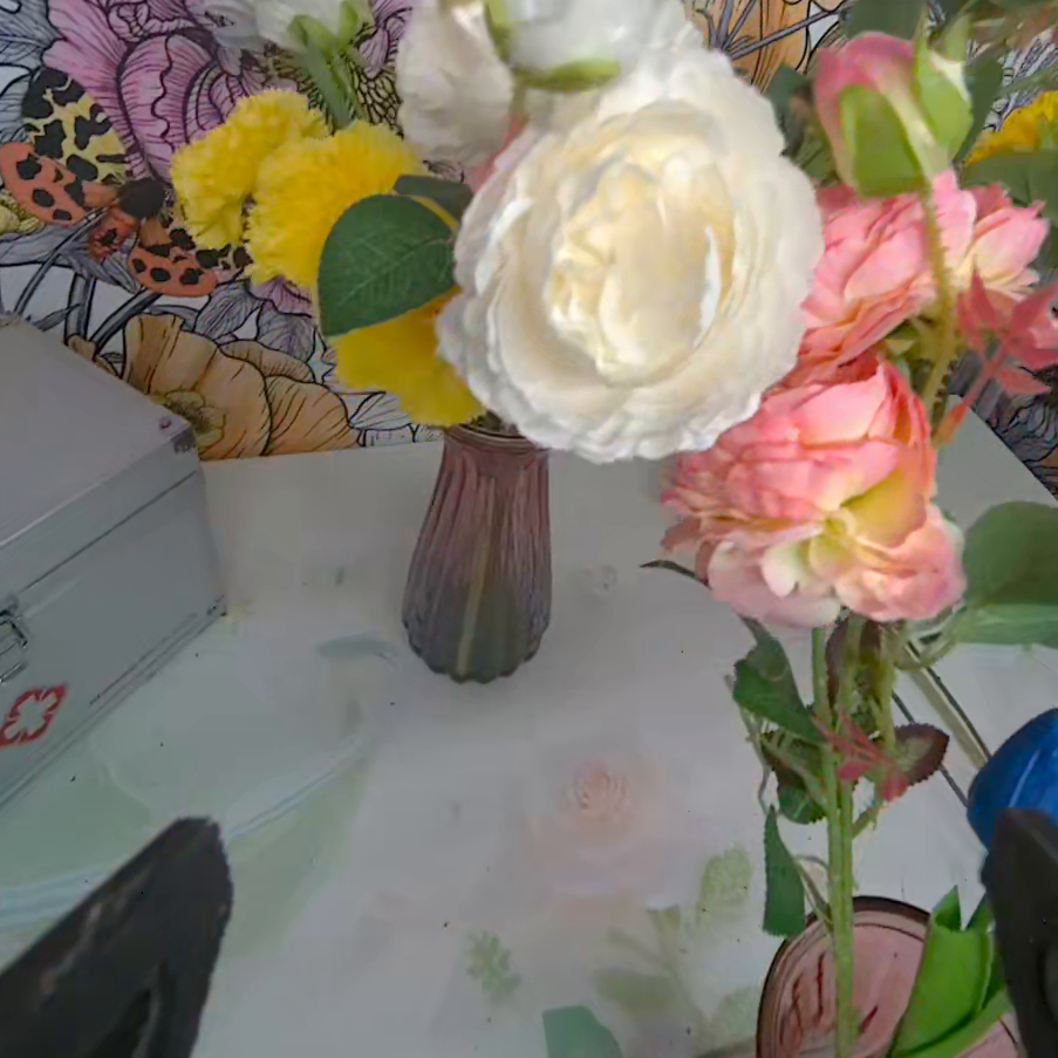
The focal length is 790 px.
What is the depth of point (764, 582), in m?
0.18
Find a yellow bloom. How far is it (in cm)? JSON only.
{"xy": [314, 175], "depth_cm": 28.4}
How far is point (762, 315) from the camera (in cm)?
14.2
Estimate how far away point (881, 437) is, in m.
0.18
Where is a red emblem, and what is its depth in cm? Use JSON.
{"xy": [33, 712], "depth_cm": 42.1}
